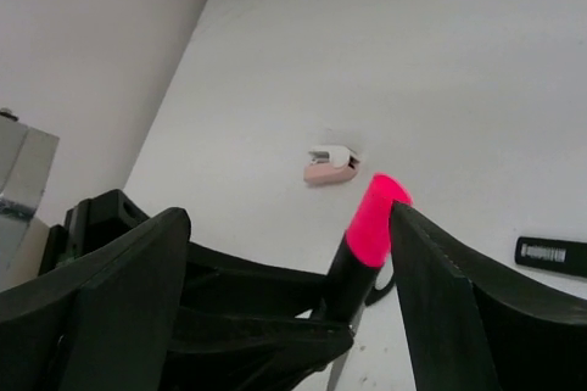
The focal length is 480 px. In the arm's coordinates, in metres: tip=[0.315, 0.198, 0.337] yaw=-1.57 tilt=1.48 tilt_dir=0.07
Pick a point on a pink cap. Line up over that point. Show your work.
Pink cap: pixel (369, 228)
Spot straight below the gripper: (544, 358)
Error right in the image ≈ -0.005 m
Error up in the image ≈ 0.019 m
Image right, in the arm's axes = (cos(yaw), sin(yaw)) = (cos(-1.57), sin(-1.57)) = (0.001, -1.000)
Image up, in the arm's axes = (-sin(yaw), cos(yaw)) = (1.000, 0.001)
Move = error right · image right + error up · image up = -0.005 · (0.001, -1.000) + 0.019 · (1.000, 0.001) = (0.019, 0.005) m
Target = tip + move = (0.315, 0.198) + (0.019, 0.005) = (0.334, 0.203) m
Distance to move = √(0.019² + 0.005²) = 0.01965 m
Lined up before the move (within 0.02 m)? 0.01965 < 0.02, so yes
